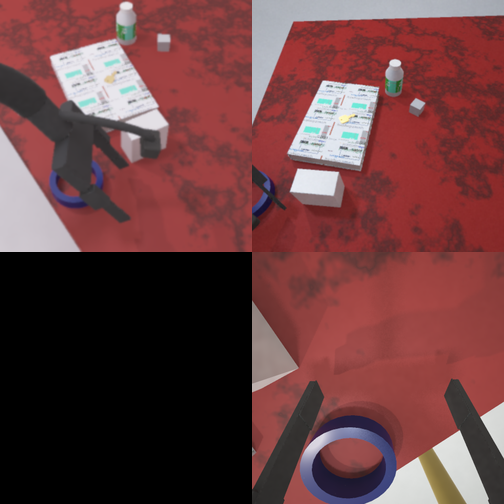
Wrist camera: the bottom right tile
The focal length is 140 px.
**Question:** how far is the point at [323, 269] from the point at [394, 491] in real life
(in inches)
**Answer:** My estimate is 68.5 in.

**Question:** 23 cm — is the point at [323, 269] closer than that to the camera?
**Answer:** yes

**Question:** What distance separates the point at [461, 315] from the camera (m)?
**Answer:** It's roughly 0.143 m from the lens.

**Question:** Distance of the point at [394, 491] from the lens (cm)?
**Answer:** It's about 137.2 cm away.

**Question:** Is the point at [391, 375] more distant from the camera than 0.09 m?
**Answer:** yes

